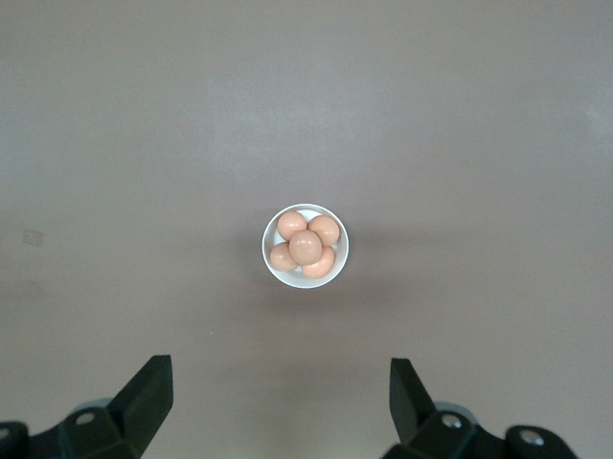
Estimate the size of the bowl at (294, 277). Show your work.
Actual size ≈ 12.1 cm
Edges: (261, 246), (348, 246)
Apparent size = 348 − 261 = 87 px
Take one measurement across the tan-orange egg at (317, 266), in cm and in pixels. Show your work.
Actual size ≈ 5.1 cm
Edges: (307, 276), (334, 252)
Apparent size = √((334 − 307)² + (276 − 252)²) = 36 px
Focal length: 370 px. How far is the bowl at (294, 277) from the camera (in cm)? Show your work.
Distance = focal length × actual size ÷ apparent size = 370 × 12.1 ÷ 87 = 51.5 cm
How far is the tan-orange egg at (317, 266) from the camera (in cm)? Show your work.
Distance = focal length × actual size ÷ apparent size = 370 × 5.1 ÷ 36 = 52.4 cm
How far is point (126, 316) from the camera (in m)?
0.578
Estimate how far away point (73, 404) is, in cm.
59.9
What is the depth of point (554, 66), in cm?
52.6
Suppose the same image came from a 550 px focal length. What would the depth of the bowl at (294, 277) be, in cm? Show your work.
Distance = focal length × actual size ÷ apparent size = 550 × 12.1 ÷ 87 = 76.5 cm
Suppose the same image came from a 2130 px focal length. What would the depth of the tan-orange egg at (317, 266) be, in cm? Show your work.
Distance = focal length × actual size ÷ apparent size = 2130 × 5.1 ÷ 36 = 301.8 cm
